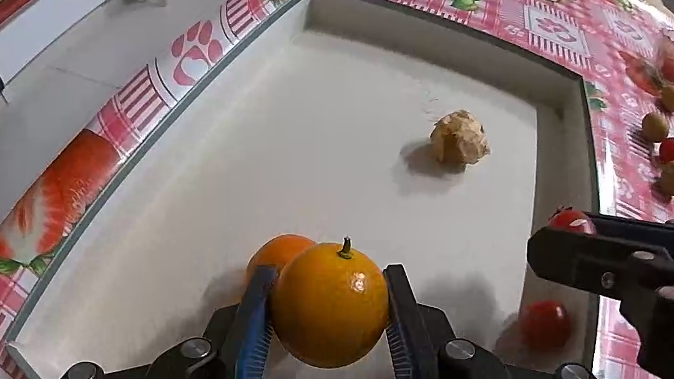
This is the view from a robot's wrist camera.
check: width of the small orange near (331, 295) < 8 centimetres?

yes

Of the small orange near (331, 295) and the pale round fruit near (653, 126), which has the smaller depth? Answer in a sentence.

I'd say the small orange.

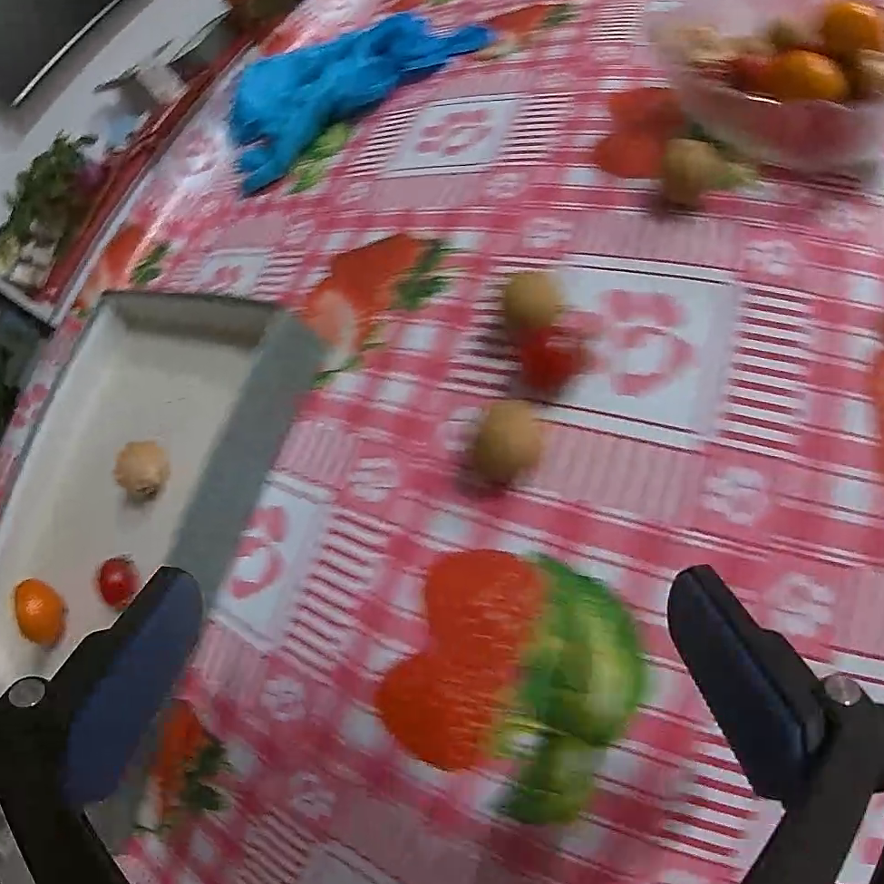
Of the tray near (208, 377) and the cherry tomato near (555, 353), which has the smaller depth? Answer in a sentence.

I'd say the cherry tomato.

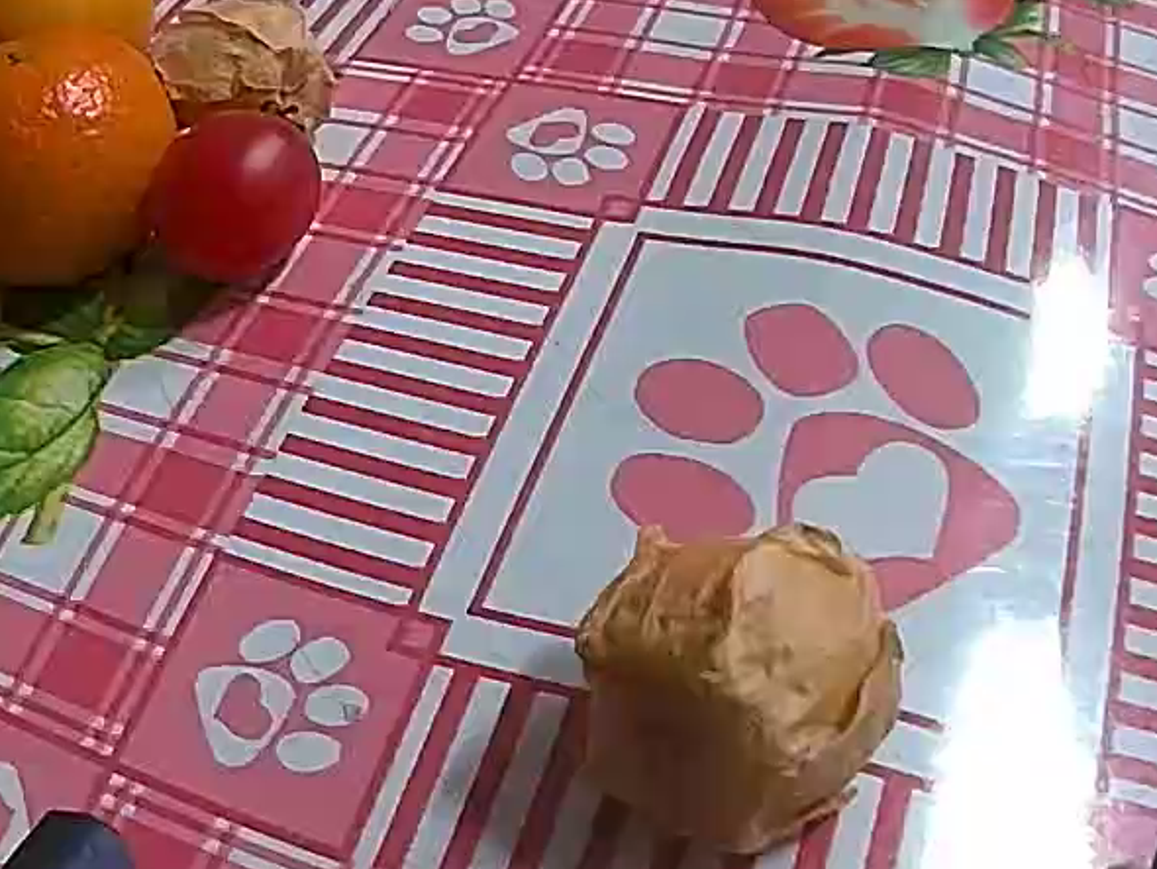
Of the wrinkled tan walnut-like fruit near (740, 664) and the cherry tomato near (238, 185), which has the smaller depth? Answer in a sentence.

I'd say the wrinkled tan walnut-like fruit.

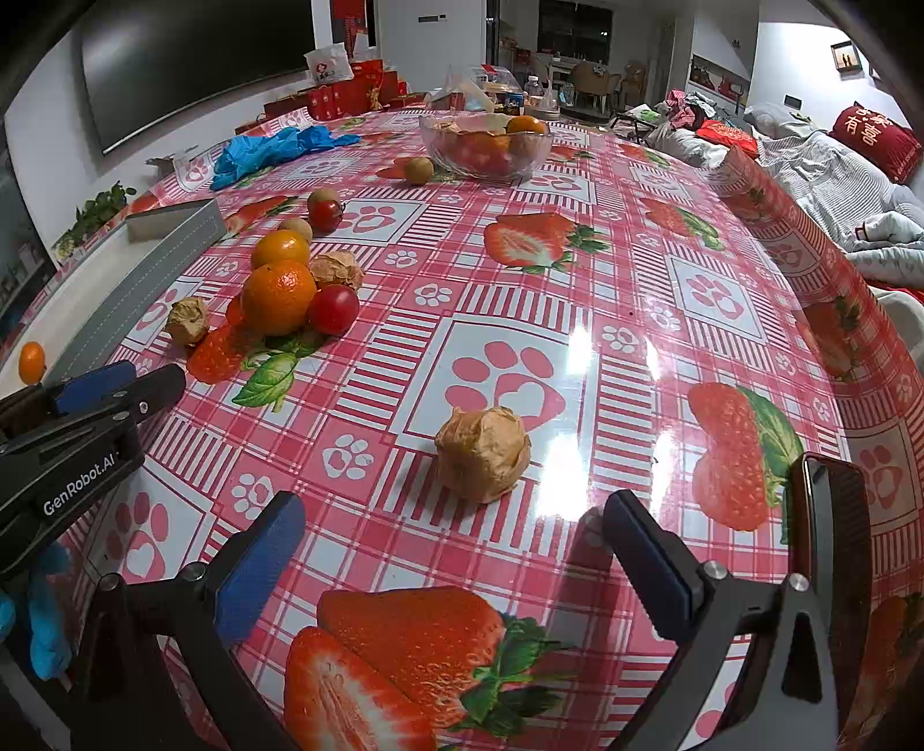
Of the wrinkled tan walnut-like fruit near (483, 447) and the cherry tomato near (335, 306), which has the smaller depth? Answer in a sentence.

I'd say the wrinkled tan walnut-like fruit.

